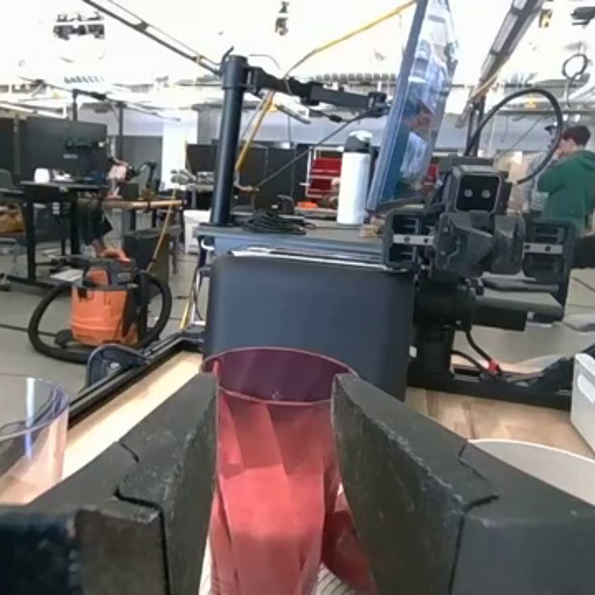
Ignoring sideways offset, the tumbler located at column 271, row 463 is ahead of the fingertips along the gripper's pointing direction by thirteen centimetres.
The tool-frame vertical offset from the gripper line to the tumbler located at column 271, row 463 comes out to eleven centimetres down.
